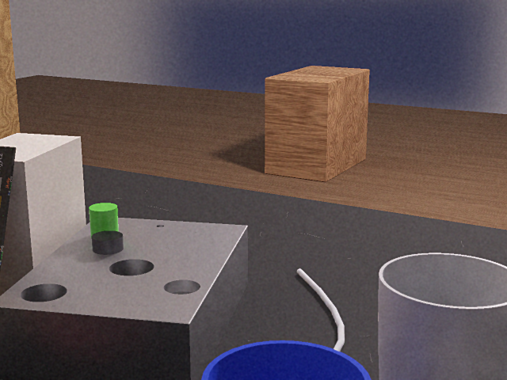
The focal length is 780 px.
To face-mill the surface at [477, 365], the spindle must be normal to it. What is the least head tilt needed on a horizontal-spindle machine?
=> 3°
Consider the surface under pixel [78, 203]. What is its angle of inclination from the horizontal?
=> 90°
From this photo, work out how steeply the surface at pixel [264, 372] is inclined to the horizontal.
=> 81°
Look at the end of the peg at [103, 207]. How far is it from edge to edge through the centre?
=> 23 millimeters
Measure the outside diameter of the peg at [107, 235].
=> 24 millimeters
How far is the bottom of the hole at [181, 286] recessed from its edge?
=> 9 millimeters
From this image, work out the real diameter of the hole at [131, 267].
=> 33 millimeters
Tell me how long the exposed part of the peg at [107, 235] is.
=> 11 millimeters
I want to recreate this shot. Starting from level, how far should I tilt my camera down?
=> 16°
